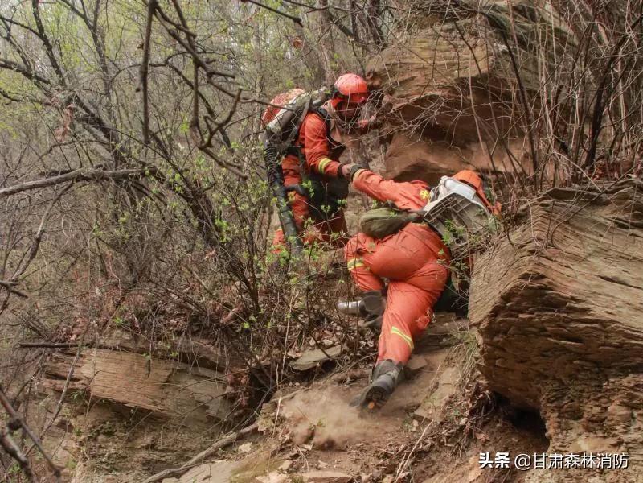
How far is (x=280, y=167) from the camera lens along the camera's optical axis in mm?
6605

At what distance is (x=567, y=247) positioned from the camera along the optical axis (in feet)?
10.8

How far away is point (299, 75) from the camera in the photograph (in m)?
8.88

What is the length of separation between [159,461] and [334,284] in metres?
2.43

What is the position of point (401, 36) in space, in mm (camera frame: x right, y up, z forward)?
(802, 2052, 6238)

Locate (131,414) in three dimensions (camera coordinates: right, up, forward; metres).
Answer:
(-1.87, -1.71, 6.13)

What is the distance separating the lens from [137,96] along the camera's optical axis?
8680 millimetres

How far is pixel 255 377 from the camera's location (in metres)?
5.94

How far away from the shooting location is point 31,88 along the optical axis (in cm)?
693

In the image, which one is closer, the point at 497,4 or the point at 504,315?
the point at 504,315

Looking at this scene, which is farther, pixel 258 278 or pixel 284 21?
pixel 284 21

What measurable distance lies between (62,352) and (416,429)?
3.83 m

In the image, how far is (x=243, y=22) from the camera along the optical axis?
26.2 feet

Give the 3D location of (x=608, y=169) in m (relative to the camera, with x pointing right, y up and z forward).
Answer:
(1.81, 0.45, 3.91)

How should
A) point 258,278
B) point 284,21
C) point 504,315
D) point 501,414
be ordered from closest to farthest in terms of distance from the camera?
point 504,315 → point 501,414 → point 258,278 → point 284,21

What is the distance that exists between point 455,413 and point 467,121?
137 inches

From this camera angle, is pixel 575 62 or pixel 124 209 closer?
pixel 575 62

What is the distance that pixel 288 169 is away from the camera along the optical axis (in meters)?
6.82

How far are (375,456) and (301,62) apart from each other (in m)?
6.16

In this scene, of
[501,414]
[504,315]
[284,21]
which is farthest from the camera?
[284,21]

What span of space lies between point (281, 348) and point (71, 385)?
84.1 inches

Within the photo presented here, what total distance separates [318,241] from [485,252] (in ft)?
7.83

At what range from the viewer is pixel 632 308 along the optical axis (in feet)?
10.2
